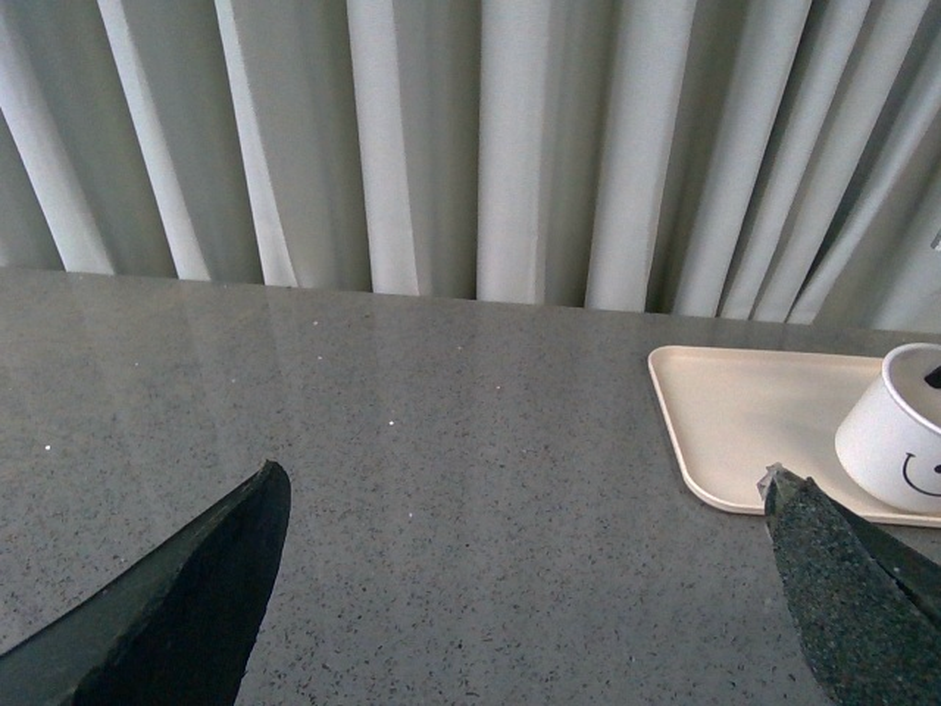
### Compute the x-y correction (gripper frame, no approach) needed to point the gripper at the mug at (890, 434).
0.280 metres right / 0.173 metres down.

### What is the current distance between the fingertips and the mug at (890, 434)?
About 0.408 metres.

